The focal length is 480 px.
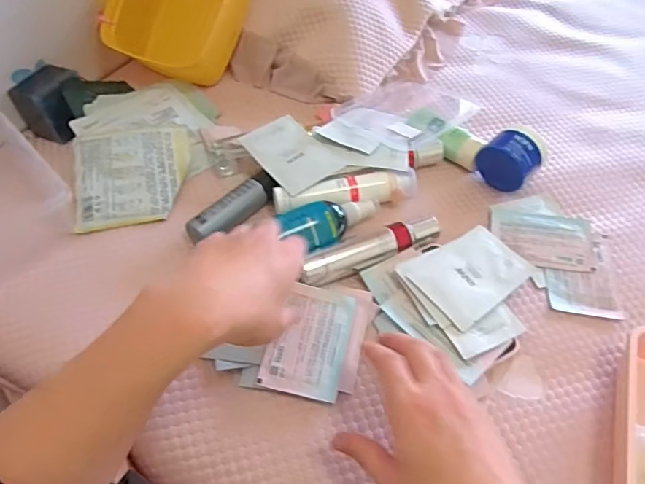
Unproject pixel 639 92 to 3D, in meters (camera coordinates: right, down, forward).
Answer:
(0.514, -0.242, 0.779)

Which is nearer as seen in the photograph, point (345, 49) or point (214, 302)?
point (214, 302)

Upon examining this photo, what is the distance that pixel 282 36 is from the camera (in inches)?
30.01

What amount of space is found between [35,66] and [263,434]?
57.3cm

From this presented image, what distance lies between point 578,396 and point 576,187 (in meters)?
0.298

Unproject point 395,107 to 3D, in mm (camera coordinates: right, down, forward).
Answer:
(109, -202, 722)

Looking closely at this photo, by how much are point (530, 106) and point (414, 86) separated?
18.3cm

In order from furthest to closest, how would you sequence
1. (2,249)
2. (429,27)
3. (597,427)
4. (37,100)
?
(429,27)
(37,100)
(2,249)
(597,427)

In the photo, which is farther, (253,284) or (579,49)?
(579,49)

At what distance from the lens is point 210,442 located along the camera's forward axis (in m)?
0.436

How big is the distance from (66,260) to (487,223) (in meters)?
0.504

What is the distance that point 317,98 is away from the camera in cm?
74.7

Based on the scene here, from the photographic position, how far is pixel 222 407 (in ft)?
1.482

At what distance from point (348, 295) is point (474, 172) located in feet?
0.912

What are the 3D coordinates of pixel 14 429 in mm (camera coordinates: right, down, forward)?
(-174, 106, 272)

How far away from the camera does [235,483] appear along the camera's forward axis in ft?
1.372

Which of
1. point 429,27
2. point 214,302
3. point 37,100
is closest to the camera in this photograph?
point 214,302

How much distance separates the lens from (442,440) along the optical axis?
316 mm

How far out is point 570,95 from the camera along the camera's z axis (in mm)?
769

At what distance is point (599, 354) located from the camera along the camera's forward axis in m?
0.497

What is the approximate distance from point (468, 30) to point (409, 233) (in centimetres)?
52.4

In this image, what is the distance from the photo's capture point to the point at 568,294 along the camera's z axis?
1.758 feet

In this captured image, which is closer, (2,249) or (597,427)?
(597,427)
